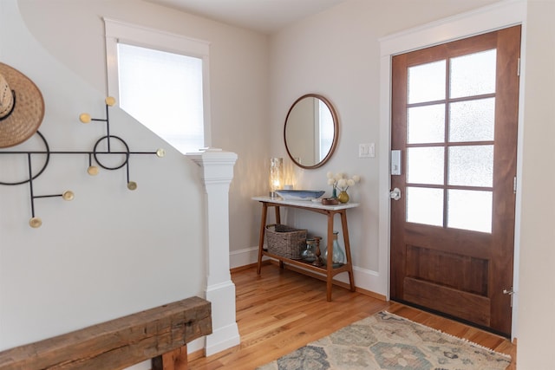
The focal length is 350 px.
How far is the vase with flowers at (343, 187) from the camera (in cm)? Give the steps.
Edges: (327, 180), (361, 180)
Actual size ≈ 29.6 cm
Size in the image = 361 − 327 = 34 px
Distance from the camera = focal length × actual size / size in the image = 350 × 29.6 / 34 = 304.7 cm
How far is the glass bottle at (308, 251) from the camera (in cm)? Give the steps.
Edges: (308, 238), (308, 262)
Actual size ≈ 21.9 cm
Size in the image = 262 − 238 = 24 px
Distance from the camera = focal length × actual size / size in the image = 350 × 21.9 / 24 = 319.4 cm
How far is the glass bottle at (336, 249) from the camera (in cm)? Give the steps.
Edges: (334, 231), (334, 266)
Actual size ≈ 30.5 cm
Size in the image = 266 − 231 = 35 px
Distance from the camera = focal length × actual size / size in the image = 350 × 30.5 / 35 = 305.0 cm
